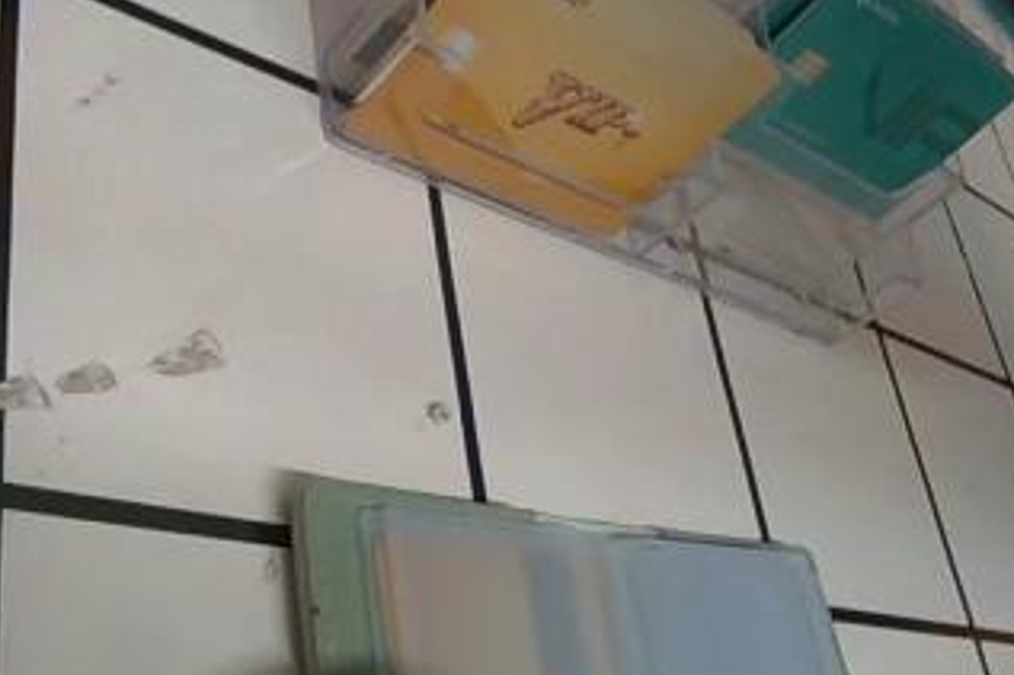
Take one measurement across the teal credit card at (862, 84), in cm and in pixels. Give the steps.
Real size ~ 5.3 cm
Edge pixels: (795, 165), (930, 3)
Apparent size = sqrt((930 - 795)**2 + (165 - 3)**2) = 211 px
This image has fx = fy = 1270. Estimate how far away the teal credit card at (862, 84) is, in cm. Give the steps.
Distance from the camera = focal length * real size / apparent size = 1270 * 5.3 / 211 = 31.9 cm
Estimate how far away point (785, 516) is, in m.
0.321
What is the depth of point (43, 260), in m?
0.200
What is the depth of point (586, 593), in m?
0.246
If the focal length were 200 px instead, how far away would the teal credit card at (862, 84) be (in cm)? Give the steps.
Distance from the camera = focal length * real size / apparent size = 200 * 5.3 / 211 = 5.0 cm
